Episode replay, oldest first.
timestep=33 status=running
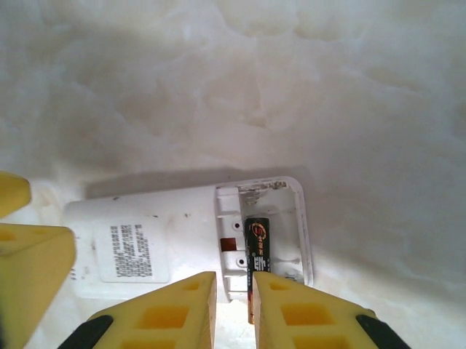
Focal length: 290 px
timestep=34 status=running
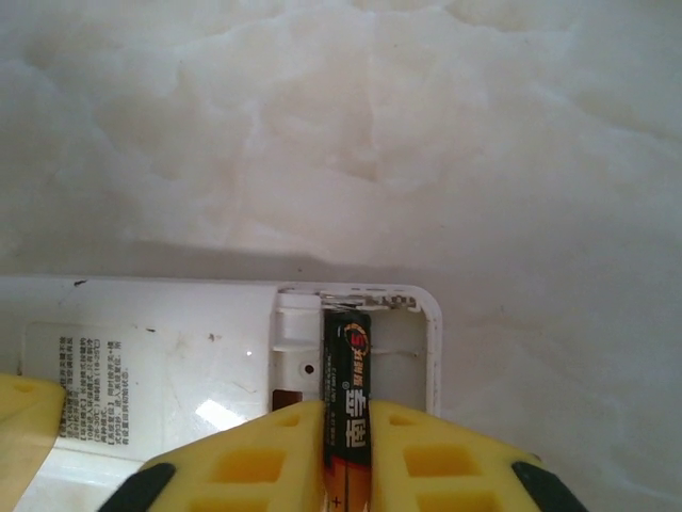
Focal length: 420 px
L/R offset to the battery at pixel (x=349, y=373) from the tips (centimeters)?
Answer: Right by 0.1 centimeters
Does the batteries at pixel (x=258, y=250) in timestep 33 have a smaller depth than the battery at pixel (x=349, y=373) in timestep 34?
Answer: No
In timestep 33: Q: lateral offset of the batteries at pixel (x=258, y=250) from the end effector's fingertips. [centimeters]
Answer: Right by 1.0 centimeters
